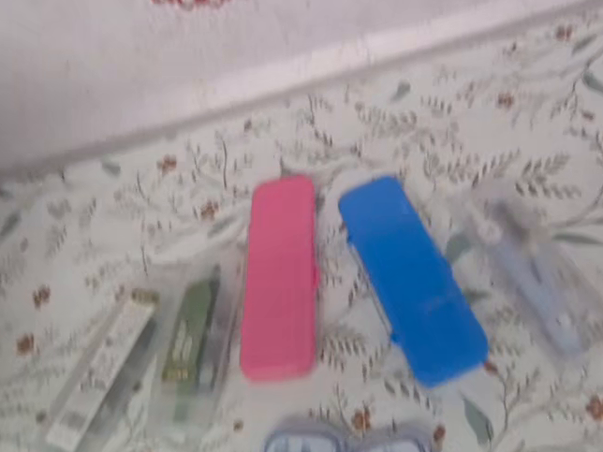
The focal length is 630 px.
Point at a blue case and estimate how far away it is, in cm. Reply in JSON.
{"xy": [438, 331], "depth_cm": 39.7}
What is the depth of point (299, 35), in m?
0.61
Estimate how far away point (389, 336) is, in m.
0.42
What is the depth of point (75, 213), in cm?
56.5
